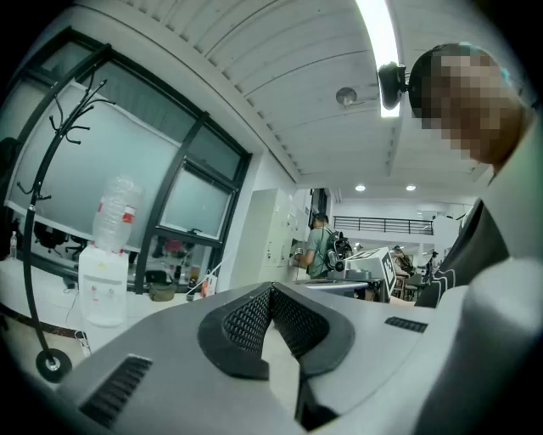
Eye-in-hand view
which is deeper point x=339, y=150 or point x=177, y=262 Point x=339, y=150
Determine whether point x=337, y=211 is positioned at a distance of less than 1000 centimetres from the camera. Yep
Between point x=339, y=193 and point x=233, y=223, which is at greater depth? Point x=339, y=193
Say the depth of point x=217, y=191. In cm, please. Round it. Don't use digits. One hundred seventy-four centimetres
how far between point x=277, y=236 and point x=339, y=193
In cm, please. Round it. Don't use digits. Five hundred twenty centimetres
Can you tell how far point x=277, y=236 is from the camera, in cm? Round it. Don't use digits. One hundred sixty-three centimetres
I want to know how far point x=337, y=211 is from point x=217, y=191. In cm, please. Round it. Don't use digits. Five hundred fifty-five centimetres
